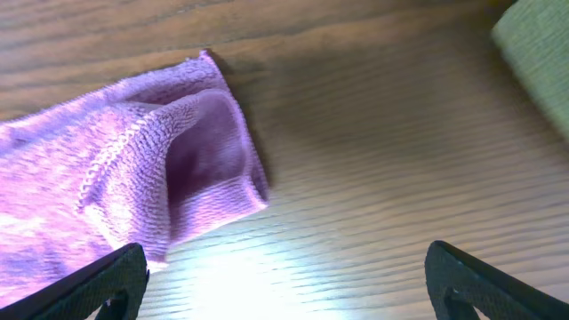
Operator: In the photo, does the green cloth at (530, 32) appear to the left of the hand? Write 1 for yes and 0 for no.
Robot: 0
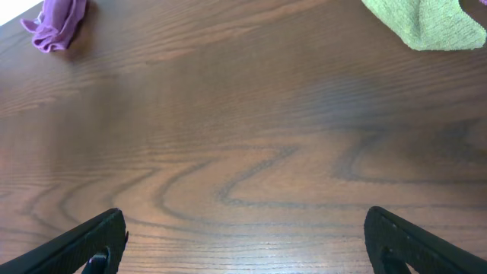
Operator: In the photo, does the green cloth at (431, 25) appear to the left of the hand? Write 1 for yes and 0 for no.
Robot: 0
